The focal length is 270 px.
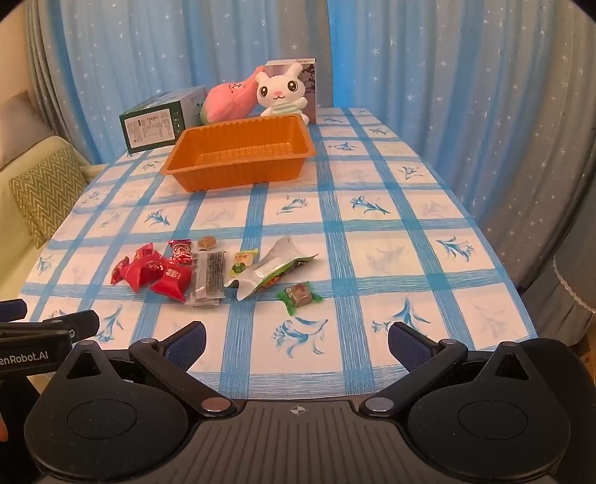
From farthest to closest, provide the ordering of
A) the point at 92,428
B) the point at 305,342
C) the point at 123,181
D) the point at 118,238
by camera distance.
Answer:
the point at 123,181
the point at 118,238
the point at 305,342
the point at 92,428

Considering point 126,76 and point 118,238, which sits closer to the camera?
point 118,238

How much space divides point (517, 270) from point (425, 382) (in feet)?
4.751

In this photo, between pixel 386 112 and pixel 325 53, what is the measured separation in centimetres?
29.3

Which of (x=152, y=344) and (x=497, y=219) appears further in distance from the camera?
(x=497, y=219)

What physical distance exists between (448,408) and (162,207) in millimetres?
513

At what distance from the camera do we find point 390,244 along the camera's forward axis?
362mm

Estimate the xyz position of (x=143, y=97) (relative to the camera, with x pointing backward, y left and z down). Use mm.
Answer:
(-945, 679, -710)

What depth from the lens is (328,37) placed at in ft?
2.248

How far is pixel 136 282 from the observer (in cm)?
30.2

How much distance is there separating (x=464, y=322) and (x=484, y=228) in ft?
3.581

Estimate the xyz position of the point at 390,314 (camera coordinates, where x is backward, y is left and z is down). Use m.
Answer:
(-0.285, -0.100, 0.061)

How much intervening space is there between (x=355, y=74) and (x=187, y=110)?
0.566m

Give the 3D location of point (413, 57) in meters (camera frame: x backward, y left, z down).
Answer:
(-0.668, -0.373, -0.646)

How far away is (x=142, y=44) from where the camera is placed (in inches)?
29.39

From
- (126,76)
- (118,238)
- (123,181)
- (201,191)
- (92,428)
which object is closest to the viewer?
(92,428)

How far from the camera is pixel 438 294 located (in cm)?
29.8

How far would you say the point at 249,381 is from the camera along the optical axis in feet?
0.792

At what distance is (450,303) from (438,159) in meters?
0.788

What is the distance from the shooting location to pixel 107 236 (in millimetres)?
410

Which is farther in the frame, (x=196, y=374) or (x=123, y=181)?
(x=123, y=181)

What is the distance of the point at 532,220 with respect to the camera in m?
0.903

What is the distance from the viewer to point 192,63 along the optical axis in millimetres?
827
